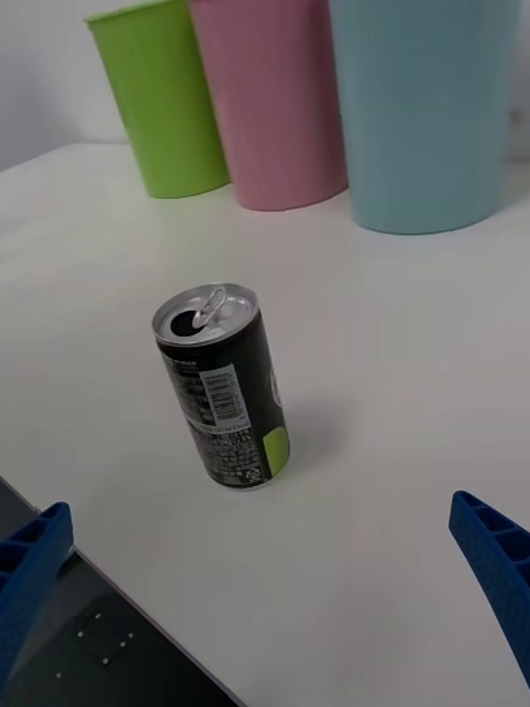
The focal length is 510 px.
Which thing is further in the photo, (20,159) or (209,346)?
(20,159)

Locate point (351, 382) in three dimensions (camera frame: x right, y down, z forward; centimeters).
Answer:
(5.7, 1.9, 34.1)

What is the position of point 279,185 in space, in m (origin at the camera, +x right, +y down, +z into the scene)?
(0.017, -0.194, 0.595)

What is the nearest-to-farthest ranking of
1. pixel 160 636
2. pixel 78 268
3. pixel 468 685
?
pixel 468 685 < pixel 160 636 < pixel 78 268

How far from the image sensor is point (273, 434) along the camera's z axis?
0.268 meters

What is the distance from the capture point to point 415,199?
1.571ft

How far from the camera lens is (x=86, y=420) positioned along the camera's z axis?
14.09 inches

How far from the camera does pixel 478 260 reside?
44.0cm

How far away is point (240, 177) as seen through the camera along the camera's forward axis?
0.617 m

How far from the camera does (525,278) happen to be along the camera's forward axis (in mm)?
405

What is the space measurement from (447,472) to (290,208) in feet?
1.376

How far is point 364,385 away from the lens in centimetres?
33.6

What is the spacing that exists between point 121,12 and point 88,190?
0.306 metres

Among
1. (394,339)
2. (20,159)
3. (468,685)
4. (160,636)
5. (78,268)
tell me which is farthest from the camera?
(20,159)

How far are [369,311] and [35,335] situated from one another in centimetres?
30.4

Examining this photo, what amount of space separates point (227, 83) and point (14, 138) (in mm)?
995

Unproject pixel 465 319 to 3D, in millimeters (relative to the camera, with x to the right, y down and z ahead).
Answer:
(147, -25, 376)

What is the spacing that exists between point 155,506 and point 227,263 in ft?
0.975

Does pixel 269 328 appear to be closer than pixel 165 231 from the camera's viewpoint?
Yes

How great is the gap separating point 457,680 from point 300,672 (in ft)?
0.198

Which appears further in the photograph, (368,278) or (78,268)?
(78,268)

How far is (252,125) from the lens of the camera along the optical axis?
561mm

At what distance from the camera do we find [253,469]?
0.272 meters
